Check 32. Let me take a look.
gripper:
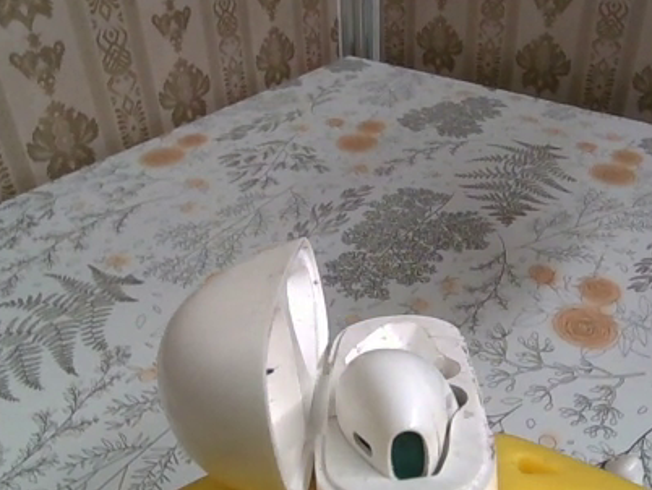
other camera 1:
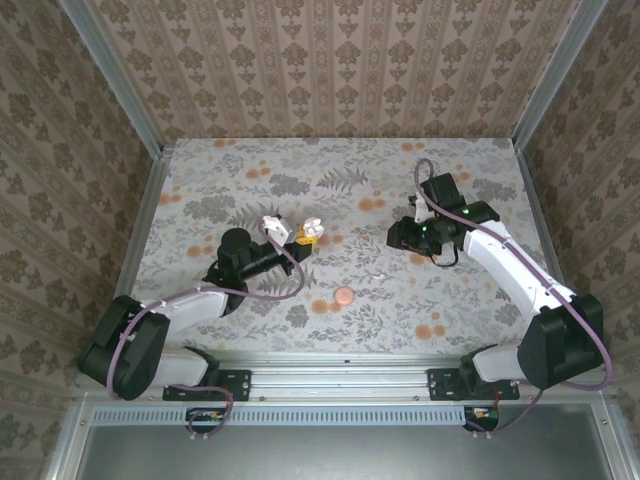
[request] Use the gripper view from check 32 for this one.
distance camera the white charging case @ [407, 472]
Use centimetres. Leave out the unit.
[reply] 6.5
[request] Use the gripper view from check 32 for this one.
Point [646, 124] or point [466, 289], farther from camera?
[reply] point [646, 124]
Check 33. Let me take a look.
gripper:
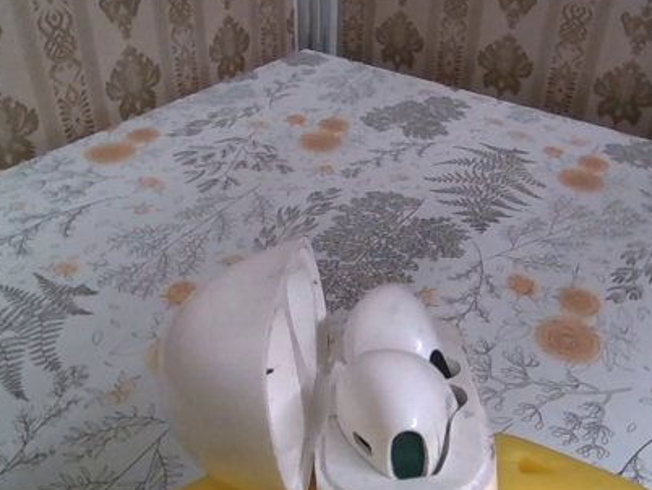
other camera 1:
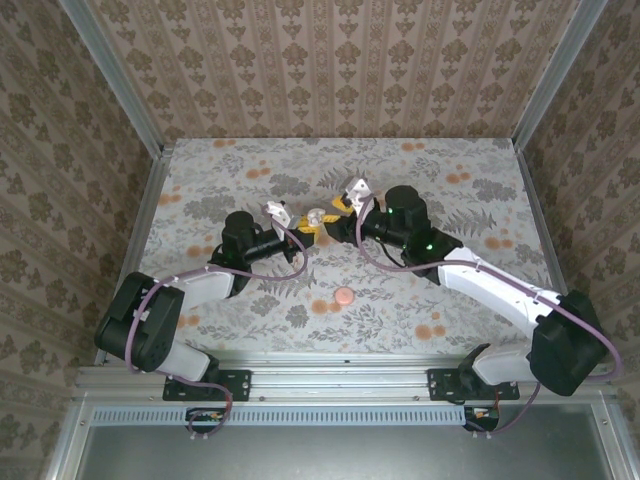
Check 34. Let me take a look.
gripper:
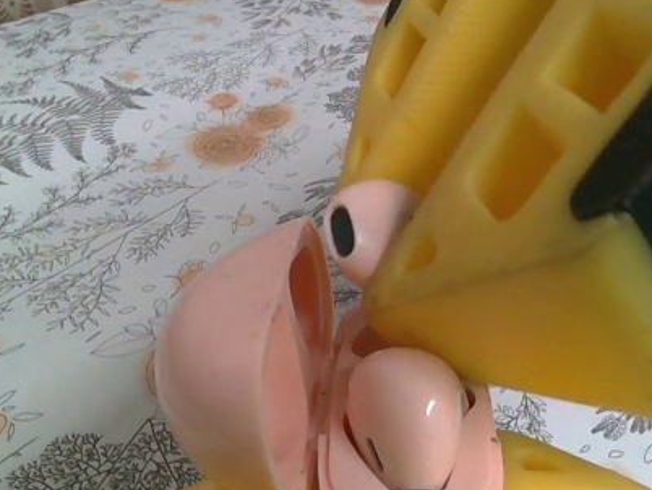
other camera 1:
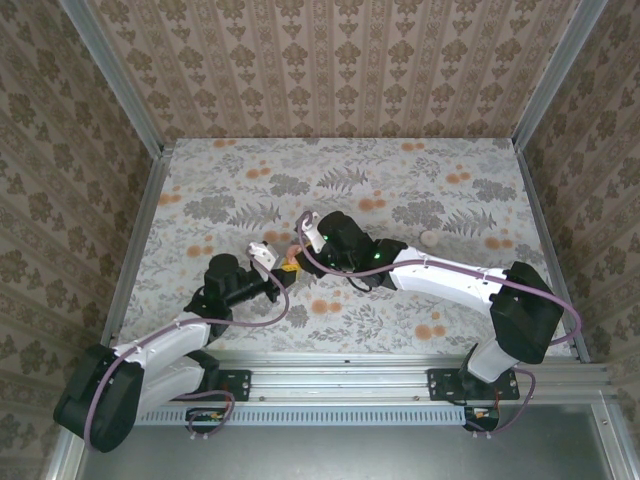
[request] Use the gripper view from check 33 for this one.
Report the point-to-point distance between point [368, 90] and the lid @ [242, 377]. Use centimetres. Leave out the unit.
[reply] 67.1
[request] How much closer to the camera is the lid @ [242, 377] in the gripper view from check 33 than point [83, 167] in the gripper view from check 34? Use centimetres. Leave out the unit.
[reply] 32.8
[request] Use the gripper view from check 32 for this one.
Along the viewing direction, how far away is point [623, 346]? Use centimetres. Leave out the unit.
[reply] 36.0
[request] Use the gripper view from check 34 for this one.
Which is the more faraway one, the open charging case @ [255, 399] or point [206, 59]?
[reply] point [206, 59]
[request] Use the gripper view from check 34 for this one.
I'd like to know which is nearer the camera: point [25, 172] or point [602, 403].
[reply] point [602, 403]
